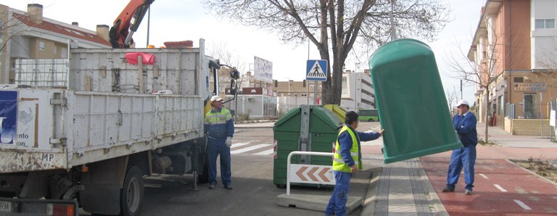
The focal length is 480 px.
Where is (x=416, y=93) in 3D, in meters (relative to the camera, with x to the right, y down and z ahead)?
(1.87, -0.19, 6.49)

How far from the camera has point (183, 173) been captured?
8.29 m

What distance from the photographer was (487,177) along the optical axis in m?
10.1

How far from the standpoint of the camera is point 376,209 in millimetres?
6848

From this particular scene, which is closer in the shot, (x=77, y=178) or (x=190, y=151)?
(x=77, y=178)

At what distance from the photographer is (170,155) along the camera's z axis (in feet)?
26.7

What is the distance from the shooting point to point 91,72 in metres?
8.84

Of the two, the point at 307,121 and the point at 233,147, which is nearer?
the point at 307,121

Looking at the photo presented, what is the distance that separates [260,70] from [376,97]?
60.1 meters

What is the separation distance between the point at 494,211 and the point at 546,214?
0.66 meters

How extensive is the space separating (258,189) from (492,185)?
4411mm

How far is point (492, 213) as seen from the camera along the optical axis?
6672mm

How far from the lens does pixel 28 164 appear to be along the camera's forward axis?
15.4 ft

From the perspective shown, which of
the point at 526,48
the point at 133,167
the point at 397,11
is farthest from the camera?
the point at 526,48

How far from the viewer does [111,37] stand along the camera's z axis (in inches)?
425

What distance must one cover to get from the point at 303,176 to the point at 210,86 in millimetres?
3342

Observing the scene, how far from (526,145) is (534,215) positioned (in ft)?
49.1

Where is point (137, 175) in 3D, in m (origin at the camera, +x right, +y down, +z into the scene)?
(-1.95, 0.93, 6.61)

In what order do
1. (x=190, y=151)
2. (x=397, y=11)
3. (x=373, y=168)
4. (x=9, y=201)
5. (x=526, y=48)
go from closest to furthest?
(x=9, y=201)
(x=190, y=151)
(x=373, y=168)
(x=397, y=11)
(x=526, y=48)

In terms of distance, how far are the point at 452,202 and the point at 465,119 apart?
1455 millimetres

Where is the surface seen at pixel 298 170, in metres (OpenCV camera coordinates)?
(0.34, 1.08, 8.24)

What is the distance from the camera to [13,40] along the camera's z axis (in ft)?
46.3

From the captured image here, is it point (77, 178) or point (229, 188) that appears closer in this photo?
point (77, 178)
